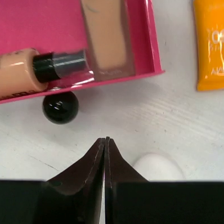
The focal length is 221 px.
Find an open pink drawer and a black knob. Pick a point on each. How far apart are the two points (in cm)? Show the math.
Open pink drawer: at (19, 14), depth ≈ 18.5 cm
Black knob: at (61, 106), depth ≈ 17.7 cm
Difference across the image ≈ 8.7 cm
Depth difference = 18.5 - 17.7 = 0.8 cm
Straight-line distance = sqrt(difference across the image^2 + depth difference^2) = sqrt(8.7^2 + 0.8^2) = 8.7 cm
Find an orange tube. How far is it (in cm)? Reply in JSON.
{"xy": [218, 43], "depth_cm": 20.4}
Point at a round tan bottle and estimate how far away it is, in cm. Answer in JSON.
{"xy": [4, 73], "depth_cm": 16.1}
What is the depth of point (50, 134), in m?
0.240
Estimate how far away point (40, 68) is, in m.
0.165
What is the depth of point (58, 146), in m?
0.238
